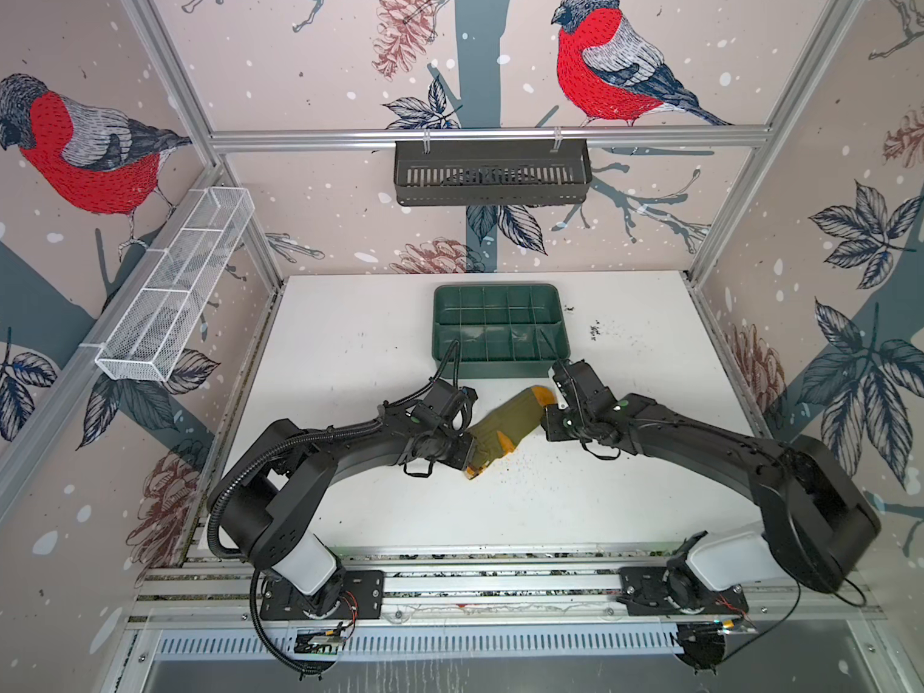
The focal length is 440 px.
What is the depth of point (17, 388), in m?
0.563
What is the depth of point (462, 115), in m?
0.937
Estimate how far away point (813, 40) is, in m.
0.808
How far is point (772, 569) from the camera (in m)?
0.504
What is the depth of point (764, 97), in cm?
89.8
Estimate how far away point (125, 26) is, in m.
0.739
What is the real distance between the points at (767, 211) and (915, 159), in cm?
34.8
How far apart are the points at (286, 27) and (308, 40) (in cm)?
4.1
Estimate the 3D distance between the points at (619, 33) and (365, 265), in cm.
79.8
